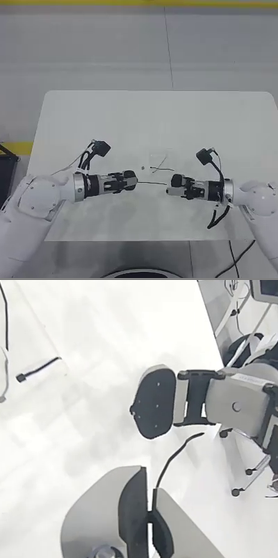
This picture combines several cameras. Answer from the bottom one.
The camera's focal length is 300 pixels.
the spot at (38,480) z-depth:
23.6cm.
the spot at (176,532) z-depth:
9.6cm.
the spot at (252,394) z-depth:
24.8cm.
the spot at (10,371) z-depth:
24.6cm.
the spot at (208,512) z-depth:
206.9cm.
